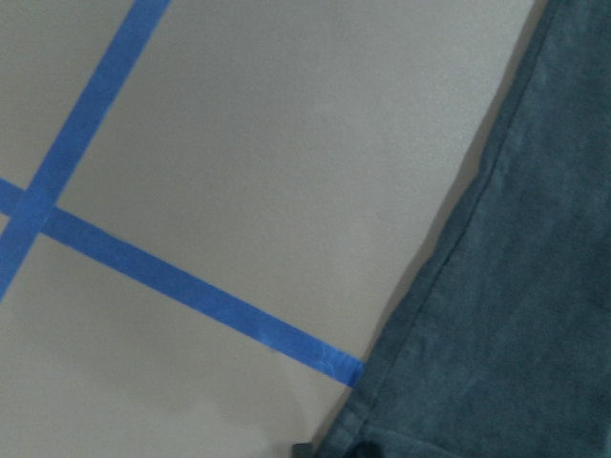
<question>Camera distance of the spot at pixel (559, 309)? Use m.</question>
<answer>About 0.168 meters.</answer>
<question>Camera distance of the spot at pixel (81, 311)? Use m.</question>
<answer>About 0.148 meters.</answer>
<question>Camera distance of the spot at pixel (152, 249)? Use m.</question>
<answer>About 0.151 meters.</answer>
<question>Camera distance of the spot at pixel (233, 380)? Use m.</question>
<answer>About 0.154 meters.</answer>
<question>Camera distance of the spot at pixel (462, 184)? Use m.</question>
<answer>About 0.163 meters.</answer>
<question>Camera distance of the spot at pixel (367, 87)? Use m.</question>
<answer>About 0.159 meters.</answer>
